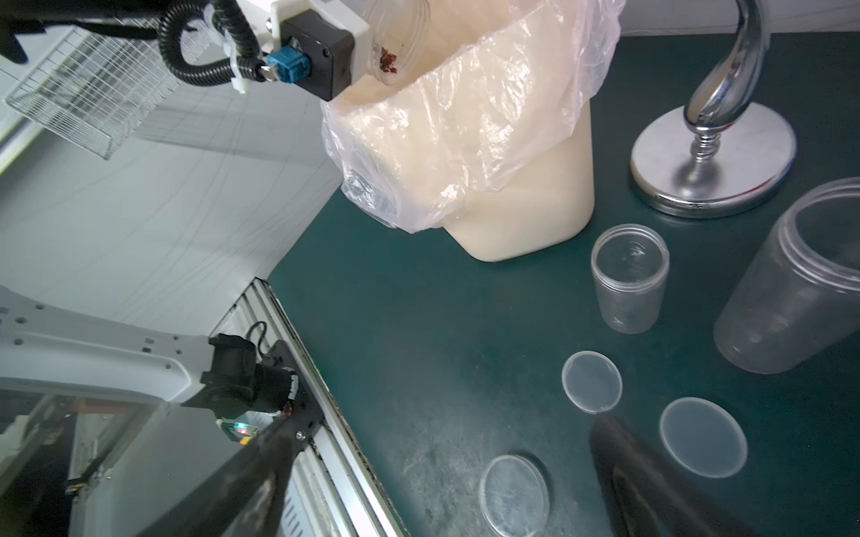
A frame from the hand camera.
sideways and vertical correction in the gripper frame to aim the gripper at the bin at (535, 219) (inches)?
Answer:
Right 4.1 in; down 0.9 in
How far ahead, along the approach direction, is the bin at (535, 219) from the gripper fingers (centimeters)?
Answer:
26.0 cm
